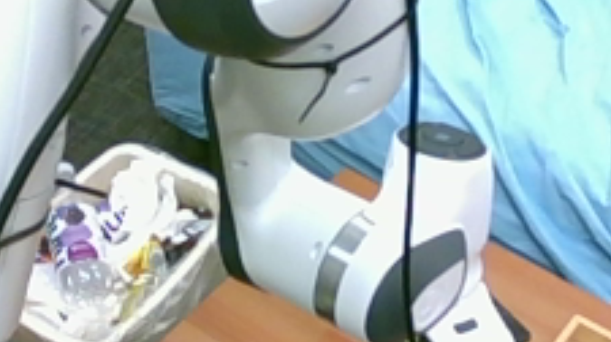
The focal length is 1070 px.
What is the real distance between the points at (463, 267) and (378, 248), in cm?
7.2
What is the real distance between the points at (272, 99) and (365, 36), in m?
0.074
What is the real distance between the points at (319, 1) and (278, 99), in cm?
18.4
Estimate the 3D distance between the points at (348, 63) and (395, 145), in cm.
24.3
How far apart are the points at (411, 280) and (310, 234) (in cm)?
8.2
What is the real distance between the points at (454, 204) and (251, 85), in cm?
23.3
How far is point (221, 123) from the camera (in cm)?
70.3
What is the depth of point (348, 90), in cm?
57.9
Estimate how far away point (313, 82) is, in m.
0.575
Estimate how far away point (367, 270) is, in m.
0.747
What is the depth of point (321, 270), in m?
0.766
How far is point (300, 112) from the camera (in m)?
0.601
